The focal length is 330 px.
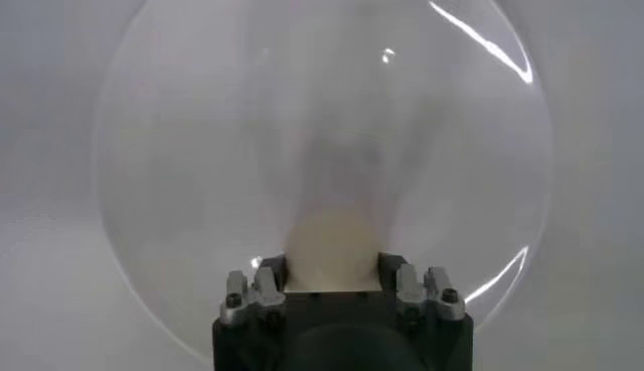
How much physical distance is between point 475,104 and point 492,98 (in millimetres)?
13

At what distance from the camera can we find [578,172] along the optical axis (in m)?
0.260

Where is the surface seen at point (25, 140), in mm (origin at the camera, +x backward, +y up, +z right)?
(-245, 38, -223)

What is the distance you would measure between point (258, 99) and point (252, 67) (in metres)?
0.024

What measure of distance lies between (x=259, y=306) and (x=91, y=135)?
0.654 ft

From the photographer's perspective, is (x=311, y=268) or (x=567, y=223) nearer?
(x=311, y=268)

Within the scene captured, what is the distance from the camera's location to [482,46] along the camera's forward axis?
24.0cm

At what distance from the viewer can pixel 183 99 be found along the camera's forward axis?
0.237m

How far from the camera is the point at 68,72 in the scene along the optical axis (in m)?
0.246

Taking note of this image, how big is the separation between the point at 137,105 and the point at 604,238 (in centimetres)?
36.6

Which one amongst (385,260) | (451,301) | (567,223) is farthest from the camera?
(567,223)

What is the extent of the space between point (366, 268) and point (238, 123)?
0.140 meters

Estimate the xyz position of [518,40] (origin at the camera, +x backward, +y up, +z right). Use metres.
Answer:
(-0.236, 0.108, 0.140)

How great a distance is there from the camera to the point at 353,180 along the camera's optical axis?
250 millimetres

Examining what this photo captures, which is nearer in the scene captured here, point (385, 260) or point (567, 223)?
point (385, 260)

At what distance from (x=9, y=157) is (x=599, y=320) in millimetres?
467

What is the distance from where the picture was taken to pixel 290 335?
13.4cm

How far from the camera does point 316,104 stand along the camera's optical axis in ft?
0.815

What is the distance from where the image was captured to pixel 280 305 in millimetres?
147

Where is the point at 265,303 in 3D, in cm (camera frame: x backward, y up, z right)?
(-14.7, -5.0, -2.6)

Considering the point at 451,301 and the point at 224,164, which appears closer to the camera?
the point at 451,301

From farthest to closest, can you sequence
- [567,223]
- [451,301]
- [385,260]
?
[567,223], [385,260], [451,301]

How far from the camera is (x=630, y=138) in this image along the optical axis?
262 mm
